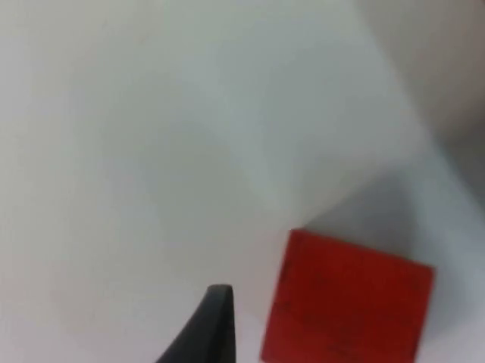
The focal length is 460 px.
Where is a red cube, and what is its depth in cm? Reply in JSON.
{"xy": [351, 304], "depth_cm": 15.7}
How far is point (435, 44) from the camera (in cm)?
20.9
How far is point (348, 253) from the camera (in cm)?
16.0
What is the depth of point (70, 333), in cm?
22.8
